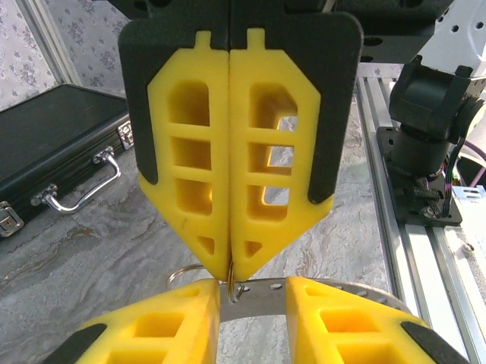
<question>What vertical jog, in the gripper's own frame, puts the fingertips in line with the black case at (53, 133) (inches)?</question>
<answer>1.8 inches down</answer>
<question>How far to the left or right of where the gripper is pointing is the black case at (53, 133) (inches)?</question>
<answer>11.0 inches left</answer>
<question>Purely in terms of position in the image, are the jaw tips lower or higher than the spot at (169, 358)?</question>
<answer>higher</answer>
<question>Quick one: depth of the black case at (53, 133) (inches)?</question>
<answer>16.5 inches</answer>
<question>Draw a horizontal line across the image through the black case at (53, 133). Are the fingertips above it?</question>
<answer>no</answer>
